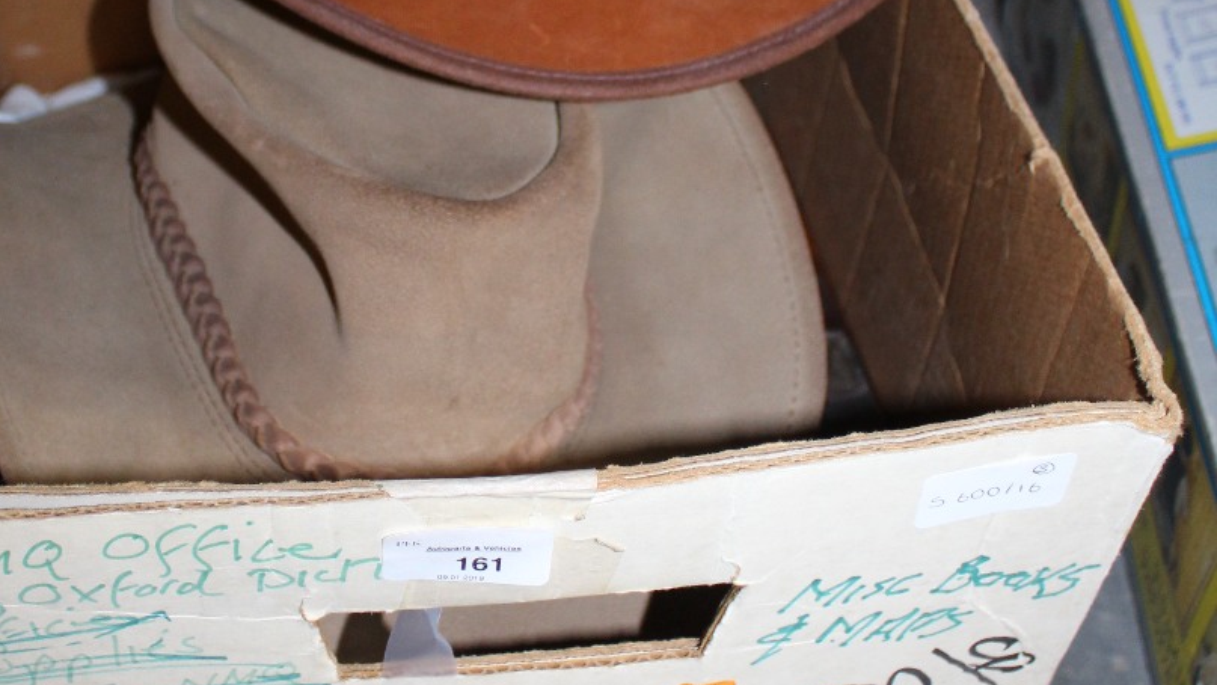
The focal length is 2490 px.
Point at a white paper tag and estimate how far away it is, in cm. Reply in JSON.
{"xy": [471, 555], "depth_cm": 63.6}
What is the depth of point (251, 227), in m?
0.77
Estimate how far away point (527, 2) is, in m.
0.71
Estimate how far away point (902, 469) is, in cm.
63.7
